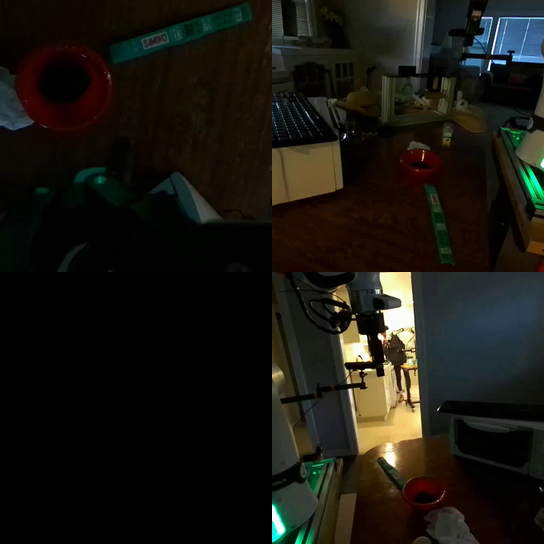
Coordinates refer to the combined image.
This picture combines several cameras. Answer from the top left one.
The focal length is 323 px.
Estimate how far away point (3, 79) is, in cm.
52.1
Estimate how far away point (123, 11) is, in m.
0.529
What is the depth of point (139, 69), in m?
0.576
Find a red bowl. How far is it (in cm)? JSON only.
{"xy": [63, 86], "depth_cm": 55.7}
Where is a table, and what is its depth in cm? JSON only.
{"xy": [224, 99], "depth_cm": 63.9}
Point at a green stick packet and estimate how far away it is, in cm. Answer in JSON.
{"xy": [182, 32], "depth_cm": 55.3}
